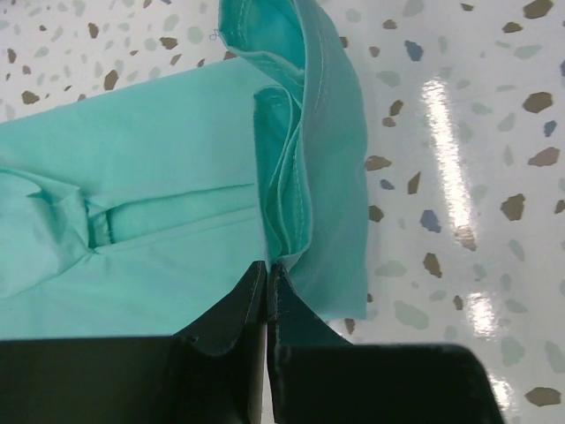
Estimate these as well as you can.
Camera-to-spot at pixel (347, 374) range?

3.2 cm

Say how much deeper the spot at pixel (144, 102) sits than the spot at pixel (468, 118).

7.1 cm

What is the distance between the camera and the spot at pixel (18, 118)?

36.2 cm

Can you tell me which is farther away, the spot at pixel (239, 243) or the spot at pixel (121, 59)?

The spot at pixel (121, 59)

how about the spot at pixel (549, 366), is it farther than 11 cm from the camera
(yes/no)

Yes

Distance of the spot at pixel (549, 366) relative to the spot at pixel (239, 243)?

23.5 cm

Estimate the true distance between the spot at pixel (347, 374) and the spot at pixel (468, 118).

27.2 cm

